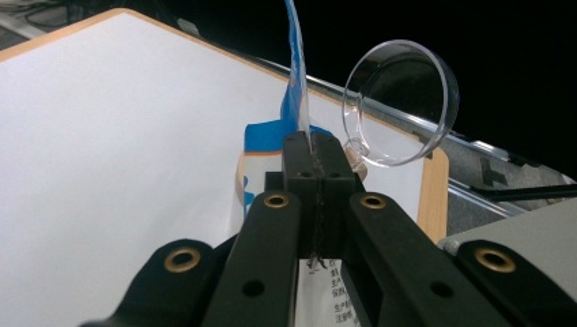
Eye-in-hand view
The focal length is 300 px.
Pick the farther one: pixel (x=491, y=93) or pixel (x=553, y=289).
Pixel (x=491, y=93).
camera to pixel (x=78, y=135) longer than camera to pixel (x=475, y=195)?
No.
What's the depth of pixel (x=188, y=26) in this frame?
53.4in.
